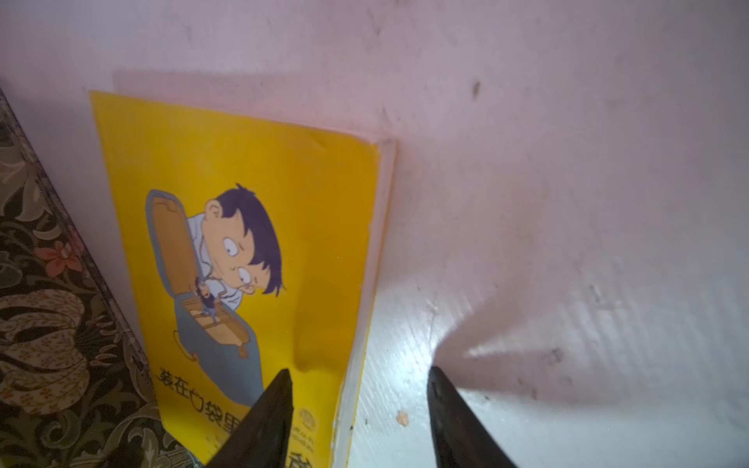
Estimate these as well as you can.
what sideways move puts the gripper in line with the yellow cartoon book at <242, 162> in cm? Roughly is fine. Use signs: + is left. 4
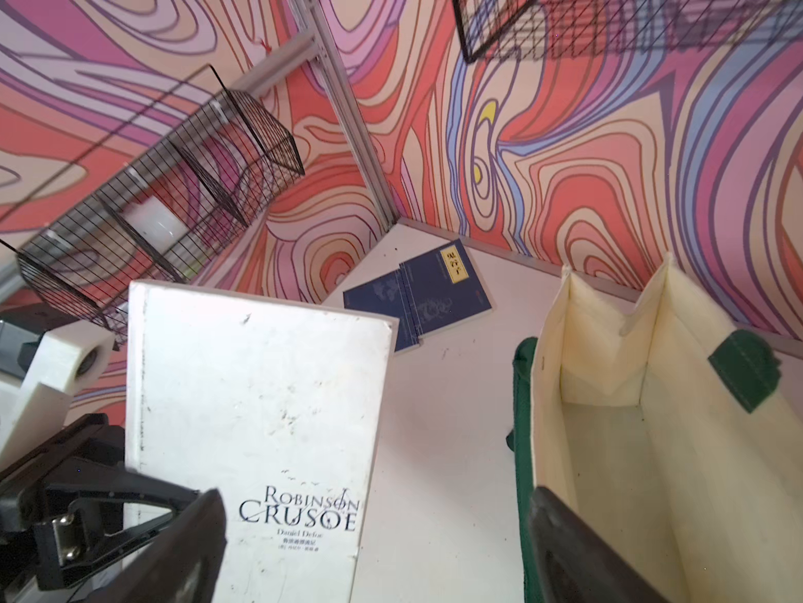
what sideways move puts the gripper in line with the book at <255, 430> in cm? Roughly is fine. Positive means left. 8
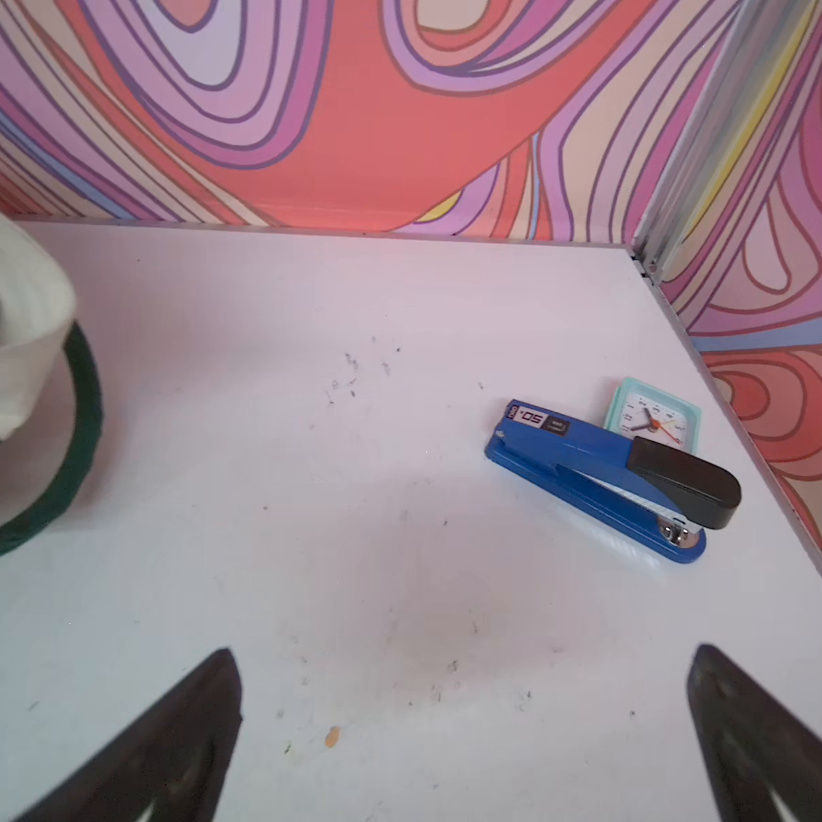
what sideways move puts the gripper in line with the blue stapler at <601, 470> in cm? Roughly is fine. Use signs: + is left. -8
